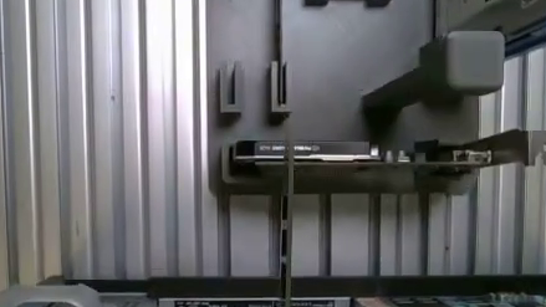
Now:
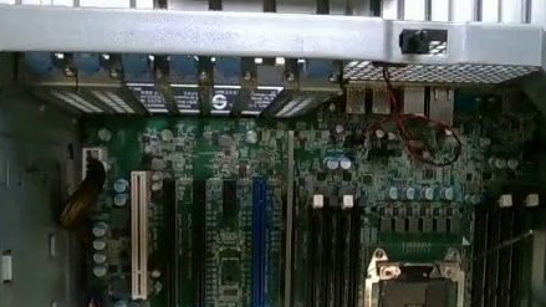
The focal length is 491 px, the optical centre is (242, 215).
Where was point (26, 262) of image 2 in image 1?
out of view
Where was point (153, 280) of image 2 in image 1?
out of view
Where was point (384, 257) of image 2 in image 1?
out of view
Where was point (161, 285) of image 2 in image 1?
out of view
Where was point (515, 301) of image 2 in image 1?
out of view
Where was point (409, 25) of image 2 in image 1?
out of view
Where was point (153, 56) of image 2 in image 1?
out of view
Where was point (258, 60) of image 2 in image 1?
out of view
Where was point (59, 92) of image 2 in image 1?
out of view
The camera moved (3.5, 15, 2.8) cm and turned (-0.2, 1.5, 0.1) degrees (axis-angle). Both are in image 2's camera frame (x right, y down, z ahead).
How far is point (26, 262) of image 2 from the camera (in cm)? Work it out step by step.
Match in image 1: out of view, so can't triangulate
Estimated depth ≈ 23.9 cm
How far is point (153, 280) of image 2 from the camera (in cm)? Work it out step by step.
Match in image 1: out of view, so can't triangulate
Estimated depth ≈ 33.7 cm
